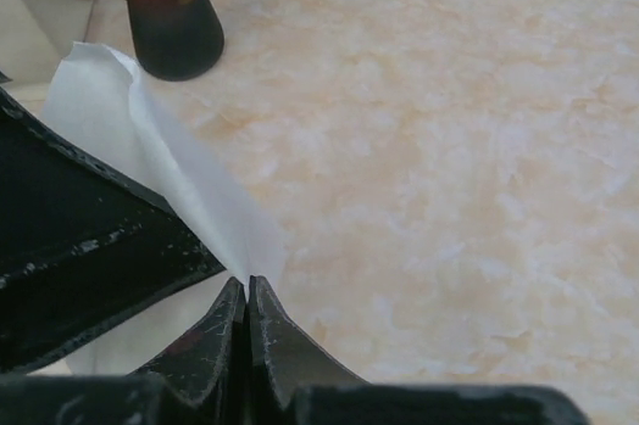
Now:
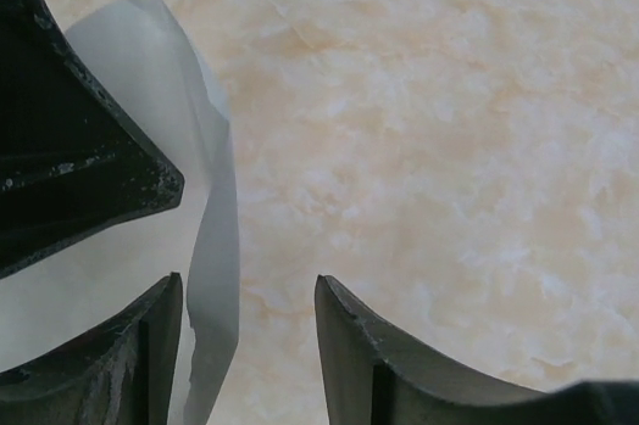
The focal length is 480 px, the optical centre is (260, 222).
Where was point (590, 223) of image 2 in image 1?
[510, 207]
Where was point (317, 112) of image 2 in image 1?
[254, 176]
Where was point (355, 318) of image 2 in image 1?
on the gripper
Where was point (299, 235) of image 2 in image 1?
hidden
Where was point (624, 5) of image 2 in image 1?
[486, 25]
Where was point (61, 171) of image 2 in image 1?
moved
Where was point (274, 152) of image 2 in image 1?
hidden
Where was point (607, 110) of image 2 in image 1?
[497, 110]
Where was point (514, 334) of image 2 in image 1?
[470, 319]
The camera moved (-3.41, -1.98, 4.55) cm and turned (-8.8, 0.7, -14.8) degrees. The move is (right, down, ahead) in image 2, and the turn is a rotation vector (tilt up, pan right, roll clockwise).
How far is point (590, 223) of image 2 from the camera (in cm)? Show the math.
Same point in image 1: (510, 207)
Lens distortion: small
Corrected for the turn = (510, 207) rotated by (8.8, -0.7, 14.8) degrees = (509, 198)
Shift in x = 509 - 590 = -81 px
Pixels from centre = 509 - 260 = 249 px
Depth = (focal length * move right - pixels from centre * move ahead) / shift = (480 * (-3.41) - 249 * 4.55) / (-81) = (-1636.8 - 1132.95) / (-81) = -2769.75 / (-81) = 34.2 cm
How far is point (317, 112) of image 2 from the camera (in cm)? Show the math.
Same point in image 1: (254, 176)
Lens distortion: small
Corrected for the turn = (254, 176) rotated by (8.8, -0.7, 14.8) degrees = (270, 100)
Shift in x = 270 - 317 = -47 px
Pixels from centre = 270 - 260 = 10 px
Depth = (focal length * move right - pixels from centre * move ahead) / shift = (480 * (-3.41) - 10 * 4.55) / (-47) = (-1636.8 - 45.5) / (-47) = -1682.3 / (-47) = 35.8 cm
